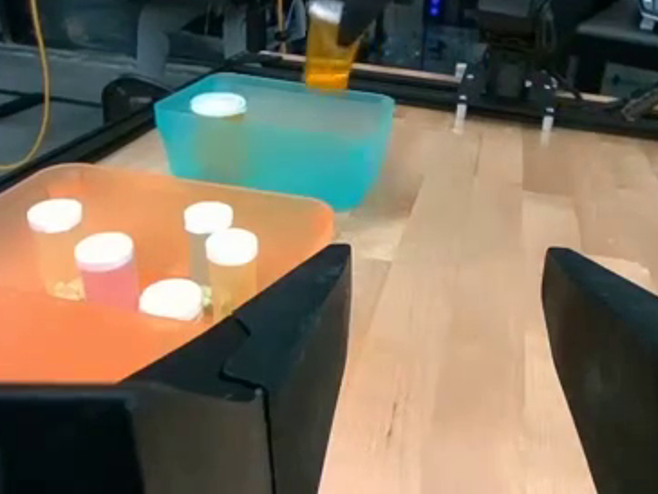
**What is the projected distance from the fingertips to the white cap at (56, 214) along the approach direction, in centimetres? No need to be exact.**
20 cm

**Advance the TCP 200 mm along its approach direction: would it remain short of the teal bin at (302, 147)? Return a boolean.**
true

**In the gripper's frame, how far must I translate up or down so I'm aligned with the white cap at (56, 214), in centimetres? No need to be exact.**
7 cm down

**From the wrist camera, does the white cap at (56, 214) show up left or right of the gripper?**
left

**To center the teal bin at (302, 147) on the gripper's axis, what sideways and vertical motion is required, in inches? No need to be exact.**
3 in to the left, then 3 in down

